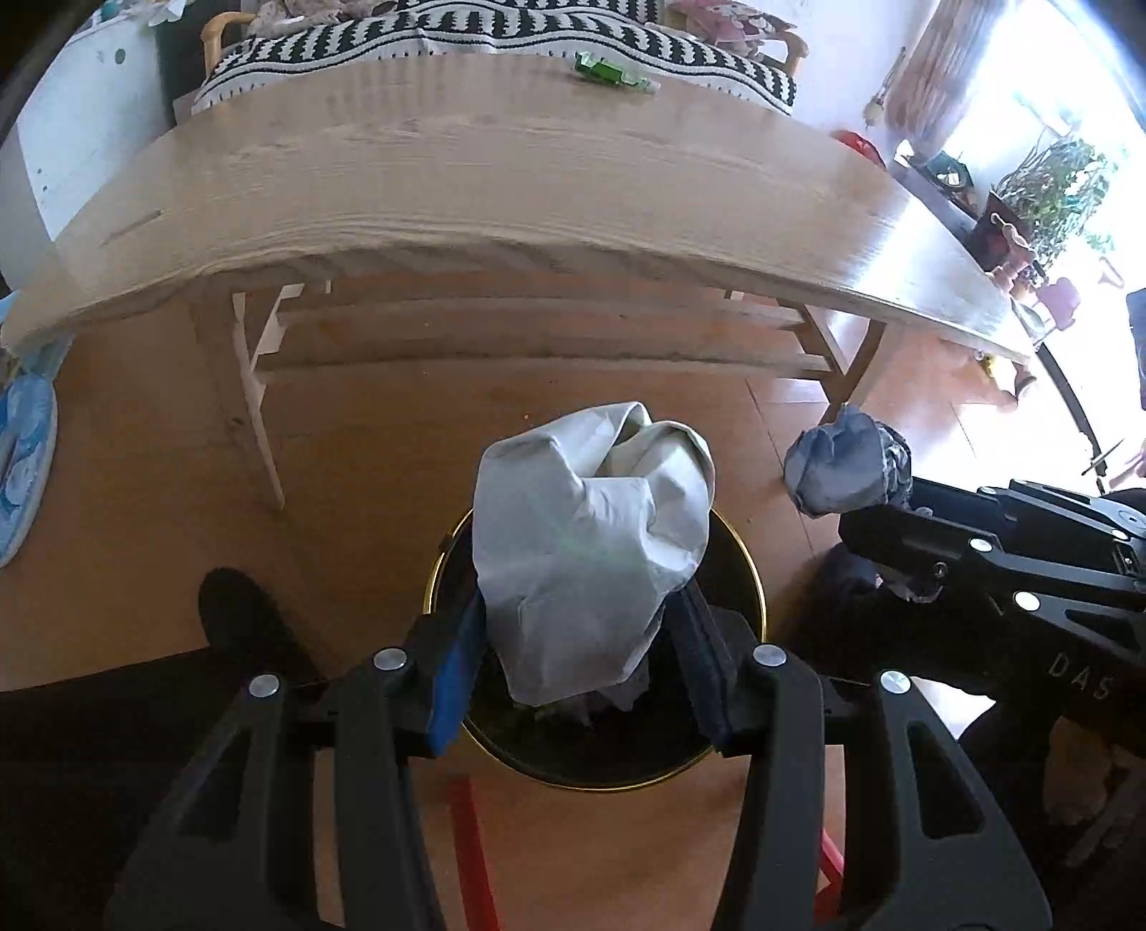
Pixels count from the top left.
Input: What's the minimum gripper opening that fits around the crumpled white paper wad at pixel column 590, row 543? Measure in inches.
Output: 2.1 inches or so.
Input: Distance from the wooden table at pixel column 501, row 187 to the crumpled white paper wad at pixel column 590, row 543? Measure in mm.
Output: It comes to 188 millimetres.
